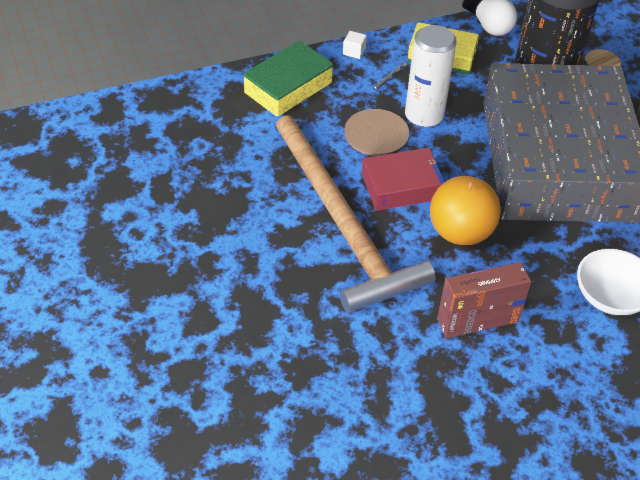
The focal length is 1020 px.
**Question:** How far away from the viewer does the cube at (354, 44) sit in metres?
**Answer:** 1.44 m

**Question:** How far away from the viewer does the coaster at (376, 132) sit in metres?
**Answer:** 1.35 m

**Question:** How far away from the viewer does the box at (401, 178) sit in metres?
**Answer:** 1.26 m

